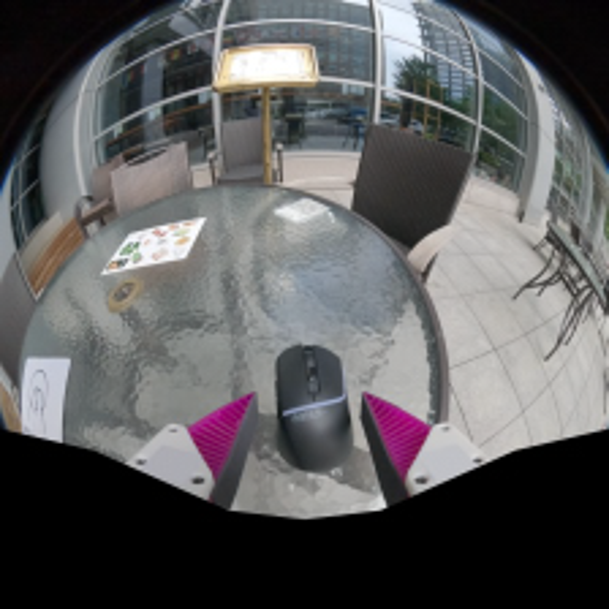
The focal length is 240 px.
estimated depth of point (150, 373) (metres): 0.216
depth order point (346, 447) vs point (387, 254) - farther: point (387, 254)
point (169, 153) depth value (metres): 0.959
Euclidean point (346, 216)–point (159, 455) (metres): 0.477
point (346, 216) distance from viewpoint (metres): 0.454
